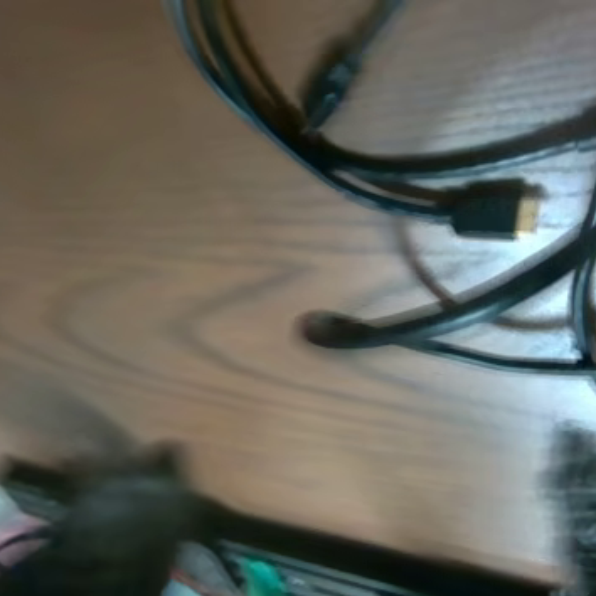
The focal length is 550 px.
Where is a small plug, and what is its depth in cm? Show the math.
Location: (494, 207)
Opposite edges: (450, 210), (539, 210)
Size in pixels = 539 − 450 = 89 px
Actual size ≈ 3.0 cm
Depth = focal length × actual size ÷ size in pixels = 550 × 3.0 ÷ 89 = 18.5 cm
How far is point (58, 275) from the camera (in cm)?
32.9
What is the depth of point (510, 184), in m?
0.185
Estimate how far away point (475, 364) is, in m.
0.233
